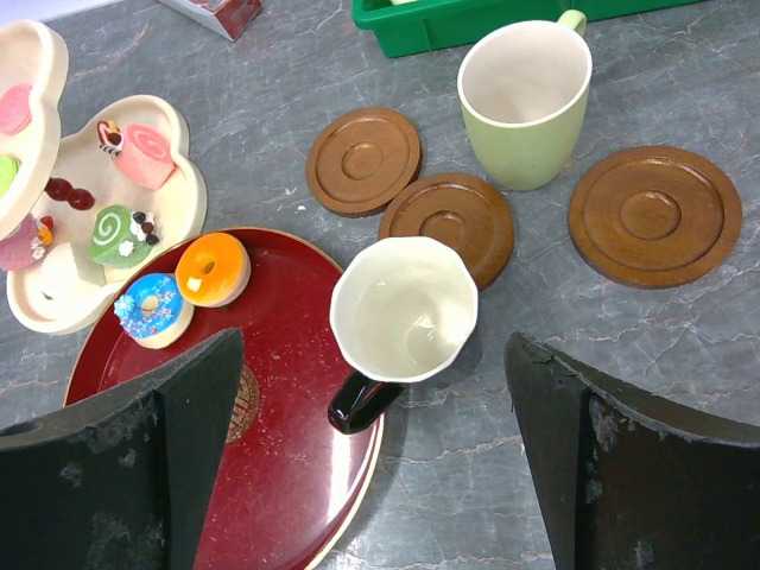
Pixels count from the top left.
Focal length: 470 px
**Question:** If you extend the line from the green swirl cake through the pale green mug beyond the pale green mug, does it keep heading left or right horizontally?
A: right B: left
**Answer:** A

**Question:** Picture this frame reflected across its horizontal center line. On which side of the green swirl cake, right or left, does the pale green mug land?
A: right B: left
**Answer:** A

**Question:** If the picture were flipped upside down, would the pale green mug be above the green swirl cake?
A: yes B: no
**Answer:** B

